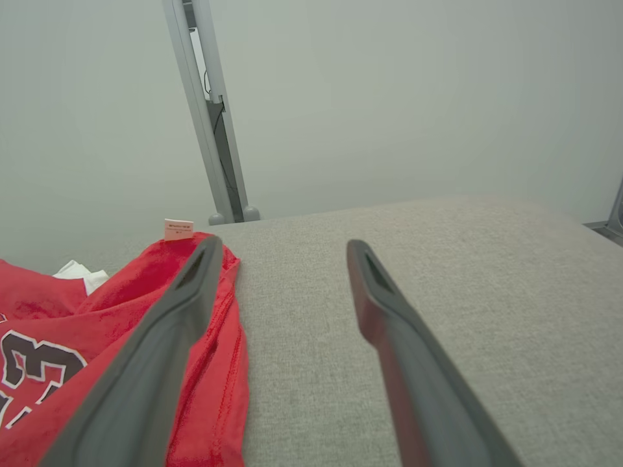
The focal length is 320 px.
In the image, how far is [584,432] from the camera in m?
0.169

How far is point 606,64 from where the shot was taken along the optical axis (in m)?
0.673

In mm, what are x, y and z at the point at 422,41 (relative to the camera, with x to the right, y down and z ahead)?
(217, -377, 628)

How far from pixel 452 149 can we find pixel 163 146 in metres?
0.648

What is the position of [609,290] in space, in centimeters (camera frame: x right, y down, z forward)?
(23.7, 4.5, 26.0)

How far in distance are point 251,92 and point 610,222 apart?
97.4 cm

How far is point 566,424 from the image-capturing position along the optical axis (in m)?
0.173

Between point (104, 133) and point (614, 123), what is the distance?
1.139m

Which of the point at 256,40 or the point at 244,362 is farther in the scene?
the point at 256,40

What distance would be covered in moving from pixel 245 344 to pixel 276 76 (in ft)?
1.889

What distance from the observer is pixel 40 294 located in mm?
250

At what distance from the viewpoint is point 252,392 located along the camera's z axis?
19.8 cm

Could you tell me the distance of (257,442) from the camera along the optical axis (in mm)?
174

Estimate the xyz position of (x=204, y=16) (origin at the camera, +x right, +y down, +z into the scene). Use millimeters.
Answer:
(-201, -410, 575)

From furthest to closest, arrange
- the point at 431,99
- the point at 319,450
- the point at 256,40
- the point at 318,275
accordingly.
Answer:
1. the point at 431,99
2. the point at 256,40
3. the point at 318,275
4. the point at 319,450

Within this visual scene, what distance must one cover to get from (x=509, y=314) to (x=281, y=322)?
0.170m

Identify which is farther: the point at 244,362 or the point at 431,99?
the point at 431,99

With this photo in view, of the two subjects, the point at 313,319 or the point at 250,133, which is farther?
the point at 250,133

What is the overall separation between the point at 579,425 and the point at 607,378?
43mm

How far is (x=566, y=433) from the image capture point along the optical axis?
0.170 m

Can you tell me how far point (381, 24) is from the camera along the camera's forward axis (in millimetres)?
607

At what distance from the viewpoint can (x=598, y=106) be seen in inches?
28.22

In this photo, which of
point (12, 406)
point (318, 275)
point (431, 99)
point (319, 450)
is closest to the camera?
point (319, 450)
